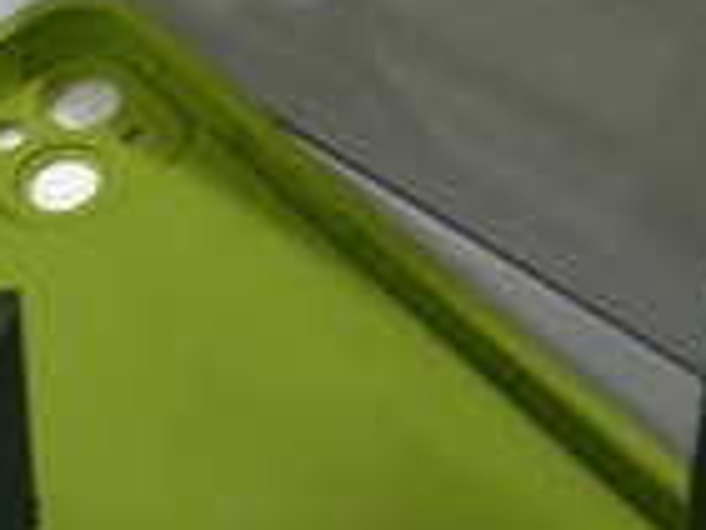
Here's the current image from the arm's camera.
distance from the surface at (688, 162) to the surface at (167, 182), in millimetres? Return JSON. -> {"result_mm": 83}
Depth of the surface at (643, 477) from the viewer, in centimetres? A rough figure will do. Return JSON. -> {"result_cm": 14}
